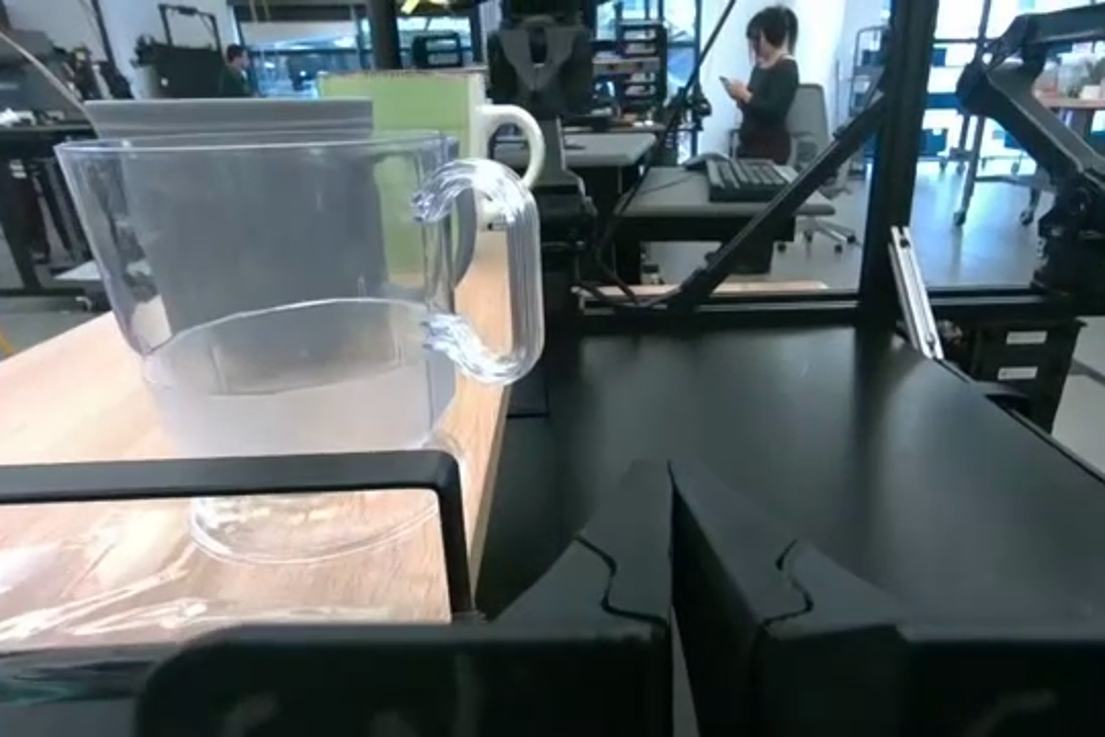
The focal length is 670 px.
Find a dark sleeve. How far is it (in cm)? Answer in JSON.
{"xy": [776, 91], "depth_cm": 352.7}
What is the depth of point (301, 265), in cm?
12.8
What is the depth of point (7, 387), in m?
0.230
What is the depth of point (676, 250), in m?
1.097
